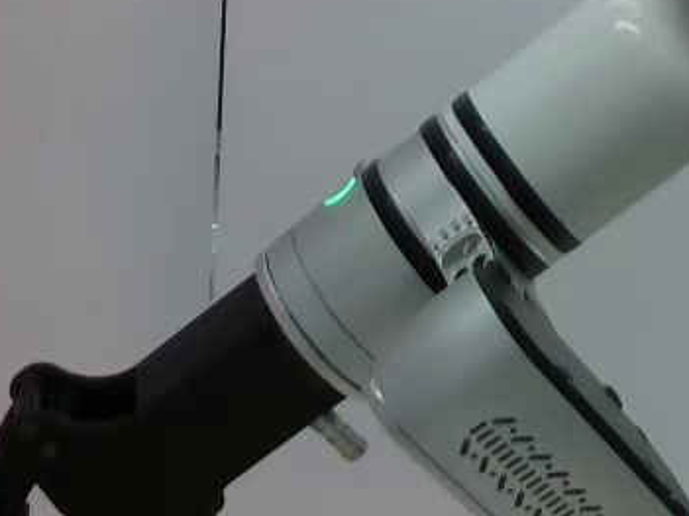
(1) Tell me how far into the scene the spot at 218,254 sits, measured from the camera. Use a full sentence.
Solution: The spot at 218,254 is at a depth of 91.8 centimetres.
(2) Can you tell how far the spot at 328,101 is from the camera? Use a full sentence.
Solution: The distance between the lens and the spot at 328,101 is 89.7 centimetres.
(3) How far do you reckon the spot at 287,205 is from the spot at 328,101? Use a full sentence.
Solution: From the spot at 287,205 to the spot at 328,101 it is 8.4 centimetres.
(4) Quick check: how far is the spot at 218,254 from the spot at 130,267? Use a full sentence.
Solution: The direct distance between the spot at 218,254 and the spot at 130,267 works out to 10.5 centimetres.
